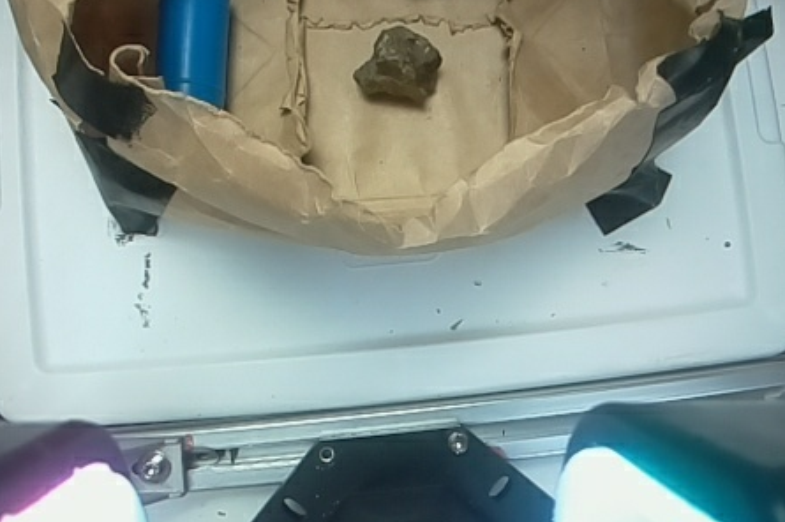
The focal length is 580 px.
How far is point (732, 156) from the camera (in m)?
0.280
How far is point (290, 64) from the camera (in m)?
0.286
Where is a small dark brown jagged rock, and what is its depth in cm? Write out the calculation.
Pixel: (401, 62)
Endpoints: (381, 101), (424, 37)
Size in the image = √((424 − 381)² + (101 − 37)²) = 77 px
Physical size ≈ 3.7 cm
Distance = focal length × physical size / size in the image = 580 × 3.7 / 77 = 27.9 cm
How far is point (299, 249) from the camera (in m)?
0.282
